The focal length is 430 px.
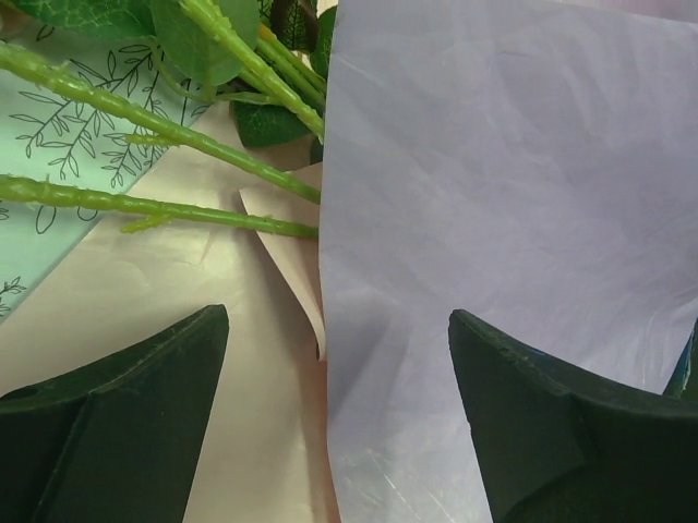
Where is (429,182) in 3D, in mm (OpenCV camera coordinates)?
(31, -29, 152)

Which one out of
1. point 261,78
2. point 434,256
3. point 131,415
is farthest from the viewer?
point 434,256

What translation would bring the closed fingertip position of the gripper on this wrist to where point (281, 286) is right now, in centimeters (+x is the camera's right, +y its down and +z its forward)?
(-2.2, -1.0, 2.3)

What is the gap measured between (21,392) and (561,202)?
0.19 m

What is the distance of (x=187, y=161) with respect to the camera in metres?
0.15

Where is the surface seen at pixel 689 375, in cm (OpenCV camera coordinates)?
(33.2, 10.4, 40.1)

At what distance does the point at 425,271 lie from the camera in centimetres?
16.8

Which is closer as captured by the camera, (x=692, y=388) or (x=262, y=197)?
(x=262, y=197)

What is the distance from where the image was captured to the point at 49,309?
0.429 ft

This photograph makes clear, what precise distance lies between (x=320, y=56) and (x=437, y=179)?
0.190ft

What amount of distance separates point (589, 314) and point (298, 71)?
0.623 ft

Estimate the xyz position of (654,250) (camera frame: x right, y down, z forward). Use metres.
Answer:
(0.162, -0.008, 0.217)

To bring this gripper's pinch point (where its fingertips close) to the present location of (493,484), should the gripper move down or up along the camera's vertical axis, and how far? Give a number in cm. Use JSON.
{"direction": "down", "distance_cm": 3.7}

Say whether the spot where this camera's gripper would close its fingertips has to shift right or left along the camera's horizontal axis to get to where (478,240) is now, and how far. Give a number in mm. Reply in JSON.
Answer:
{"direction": "right", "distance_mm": 57}

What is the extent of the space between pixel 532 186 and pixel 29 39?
0.582 feet

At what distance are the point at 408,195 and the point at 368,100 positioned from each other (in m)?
0.04

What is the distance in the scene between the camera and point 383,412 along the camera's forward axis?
0.610ft

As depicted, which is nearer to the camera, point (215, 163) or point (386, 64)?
point (386, 64)

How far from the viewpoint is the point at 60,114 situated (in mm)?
129

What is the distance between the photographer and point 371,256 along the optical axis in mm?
157

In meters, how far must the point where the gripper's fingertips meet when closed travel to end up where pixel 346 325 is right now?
0.02

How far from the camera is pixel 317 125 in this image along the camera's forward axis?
127 millimetres

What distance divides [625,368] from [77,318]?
27.2cm

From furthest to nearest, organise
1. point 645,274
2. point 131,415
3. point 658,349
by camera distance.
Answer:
1. point 658,349
2. point 645,274
3. point 131,415

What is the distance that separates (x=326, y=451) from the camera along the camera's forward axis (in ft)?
0.62

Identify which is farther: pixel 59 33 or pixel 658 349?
pixel 658 349

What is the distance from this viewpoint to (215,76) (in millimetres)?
127
